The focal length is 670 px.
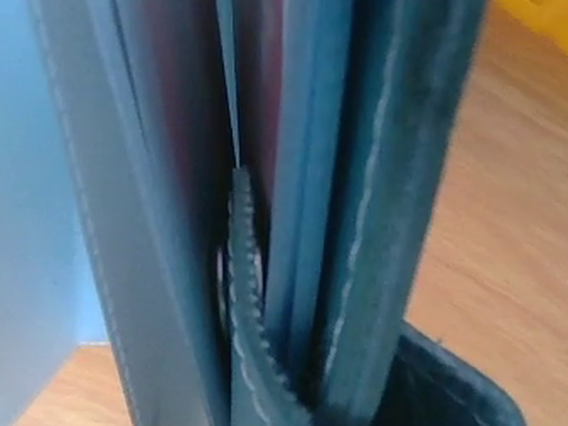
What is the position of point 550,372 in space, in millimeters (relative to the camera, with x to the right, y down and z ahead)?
(134, 80, 331)

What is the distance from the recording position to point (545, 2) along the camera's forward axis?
11.25 inches

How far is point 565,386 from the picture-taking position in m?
0.333

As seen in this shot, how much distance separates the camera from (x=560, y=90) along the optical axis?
0.330 metres

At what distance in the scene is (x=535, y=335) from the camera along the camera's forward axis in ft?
1.077

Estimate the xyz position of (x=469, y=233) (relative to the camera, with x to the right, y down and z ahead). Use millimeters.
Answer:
(88, 10, 319)

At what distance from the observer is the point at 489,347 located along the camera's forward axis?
0.322 metres

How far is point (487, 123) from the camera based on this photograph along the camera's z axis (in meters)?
0.320

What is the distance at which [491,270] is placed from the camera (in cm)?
32.2

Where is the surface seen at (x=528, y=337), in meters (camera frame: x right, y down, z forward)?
(0.121, 0.062, 0.327)

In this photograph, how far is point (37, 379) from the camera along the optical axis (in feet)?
0.873

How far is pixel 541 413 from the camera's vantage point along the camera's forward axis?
329 millimetres
